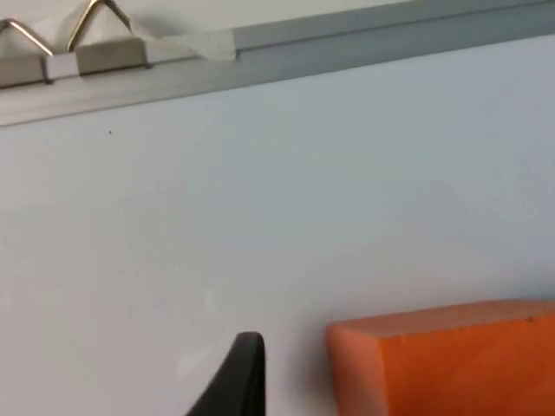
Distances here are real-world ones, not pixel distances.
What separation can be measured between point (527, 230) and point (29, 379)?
0.504ft

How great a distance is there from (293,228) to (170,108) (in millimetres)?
52

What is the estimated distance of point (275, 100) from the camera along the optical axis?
0.547ft

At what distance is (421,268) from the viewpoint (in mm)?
163

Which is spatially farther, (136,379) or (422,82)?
(422,82)

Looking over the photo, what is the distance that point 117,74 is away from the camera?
0.163 m

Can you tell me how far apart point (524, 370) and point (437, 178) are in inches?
3.13

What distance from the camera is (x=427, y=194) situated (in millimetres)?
167

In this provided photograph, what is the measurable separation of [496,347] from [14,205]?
0.131m

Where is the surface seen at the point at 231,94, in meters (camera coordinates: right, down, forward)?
(-0.015, -0.039, 0.166)

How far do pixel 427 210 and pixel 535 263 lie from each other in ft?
0.122

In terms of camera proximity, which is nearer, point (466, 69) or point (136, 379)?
point (136, 379)

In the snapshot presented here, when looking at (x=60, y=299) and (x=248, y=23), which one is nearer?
(x=60, y=299)

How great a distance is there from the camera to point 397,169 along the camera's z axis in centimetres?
16.7

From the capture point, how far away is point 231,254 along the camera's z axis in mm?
158

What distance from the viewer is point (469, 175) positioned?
16.9cm

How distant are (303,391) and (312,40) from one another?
10.9 centimetres

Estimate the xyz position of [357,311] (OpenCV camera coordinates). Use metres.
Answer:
(0.023, 0.028, 0.159)

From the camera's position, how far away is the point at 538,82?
0.580 ft

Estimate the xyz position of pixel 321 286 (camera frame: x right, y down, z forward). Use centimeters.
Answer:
(1.2, 2.1, 15.9)

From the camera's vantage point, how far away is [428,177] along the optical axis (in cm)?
16.8
